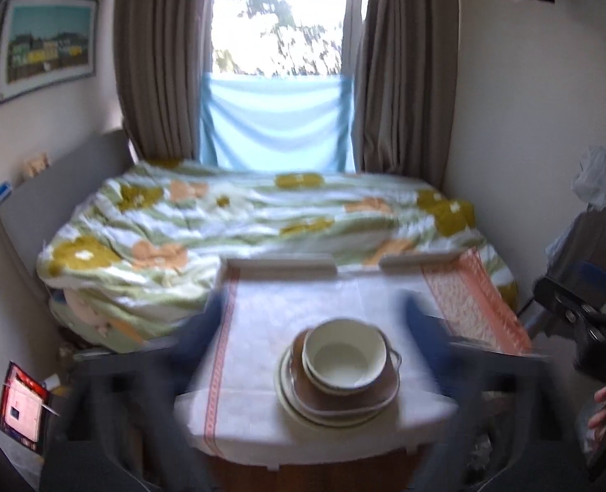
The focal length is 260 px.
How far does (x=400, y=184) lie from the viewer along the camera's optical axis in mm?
1369

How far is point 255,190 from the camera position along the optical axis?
124.3cm

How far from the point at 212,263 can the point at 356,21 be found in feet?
5.153

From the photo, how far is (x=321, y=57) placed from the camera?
1299mm

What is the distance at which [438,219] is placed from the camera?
1003 mm

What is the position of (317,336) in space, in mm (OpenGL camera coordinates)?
(19, -130, -353)

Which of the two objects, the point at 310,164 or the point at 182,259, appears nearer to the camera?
the point at 182,259

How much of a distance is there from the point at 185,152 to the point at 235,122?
1.258 ft

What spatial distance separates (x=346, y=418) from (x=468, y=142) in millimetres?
1483

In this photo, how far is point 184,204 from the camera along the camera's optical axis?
114.7 centimetres

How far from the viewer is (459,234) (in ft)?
3.064

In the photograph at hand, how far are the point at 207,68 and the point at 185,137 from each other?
18.69 inches

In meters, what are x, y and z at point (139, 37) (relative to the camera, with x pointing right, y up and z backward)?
(-1.009, 1.199, -0.896)

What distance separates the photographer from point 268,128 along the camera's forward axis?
60.12 inches

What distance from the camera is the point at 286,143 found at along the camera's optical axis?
1.590 meters

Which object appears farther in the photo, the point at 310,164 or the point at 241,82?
the point at 310,164

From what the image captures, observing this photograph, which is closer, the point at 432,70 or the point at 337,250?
the point at 337,250
